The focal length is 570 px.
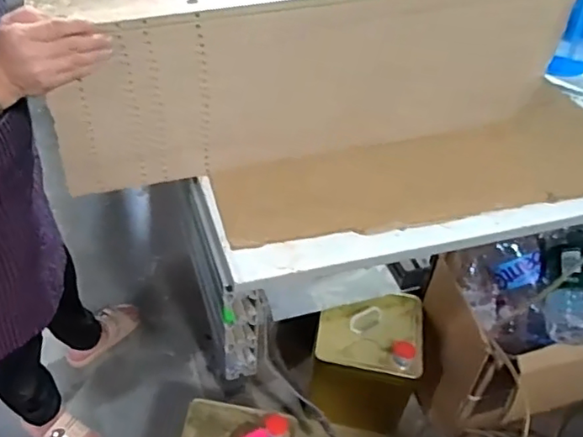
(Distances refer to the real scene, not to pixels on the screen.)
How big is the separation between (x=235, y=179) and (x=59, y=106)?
11.33 inches

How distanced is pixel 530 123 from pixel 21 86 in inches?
30.17

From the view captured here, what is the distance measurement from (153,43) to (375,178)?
0.42 metres

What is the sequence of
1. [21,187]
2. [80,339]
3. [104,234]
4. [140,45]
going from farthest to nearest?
1. [104,234]
2. [80,339]
3. [21,187]
4. [140,45]

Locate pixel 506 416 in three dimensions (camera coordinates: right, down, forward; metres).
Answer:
(0.447, 0.421, 1.248)

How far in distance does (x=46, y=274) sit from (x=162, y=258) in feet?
3.14

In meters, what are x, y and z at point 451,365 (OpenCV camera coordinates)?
(0.375, 0.357, 1.405)

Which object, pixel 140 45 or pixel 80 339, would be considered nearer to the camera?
pixel 140 45

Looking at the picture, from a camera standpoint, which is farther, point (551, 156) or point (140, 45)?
point (551, 156)

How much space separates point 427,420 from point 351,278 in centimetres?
49.3

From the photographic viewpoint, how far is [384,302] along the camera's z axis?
58.44 inches

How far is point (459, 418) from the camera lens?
1.42 meters

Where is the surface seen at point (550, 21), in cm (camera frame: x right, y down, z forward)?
(37.3, -28.7, 91.1)

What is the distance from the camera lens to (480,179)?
920 millimetres

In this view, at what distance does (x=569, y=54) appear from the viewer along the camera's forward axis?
3.698ft

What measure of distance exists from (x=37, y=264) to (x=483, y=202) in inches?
30.12

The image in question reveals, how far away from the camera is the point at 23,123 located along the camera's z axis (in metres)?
0.83

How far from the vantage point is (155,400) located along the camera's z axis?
4.919 feet

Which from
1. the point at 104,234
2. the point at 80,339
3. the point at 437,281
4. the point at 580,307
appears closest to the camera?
the point at 580,307

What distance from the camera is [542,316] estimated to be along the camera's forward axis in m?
1.20

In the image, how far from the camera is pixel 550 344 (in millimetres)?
1172

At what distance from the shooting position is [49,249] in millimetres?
1073

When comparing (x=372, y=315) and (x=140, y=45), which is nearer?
(x=140, y=45)
